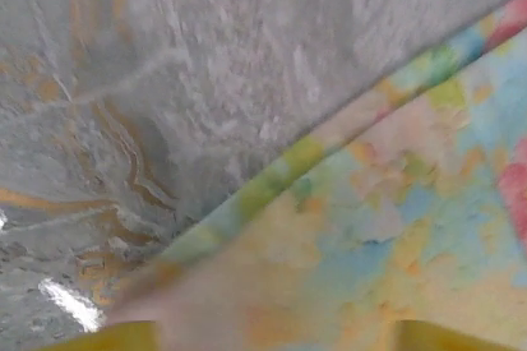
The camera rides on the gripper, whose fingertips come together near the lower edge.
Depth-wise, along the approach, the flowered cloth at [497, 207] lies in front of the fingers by 8 centimeters.
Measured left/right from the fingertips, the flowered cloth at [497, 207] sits 7 centimeters to the right.
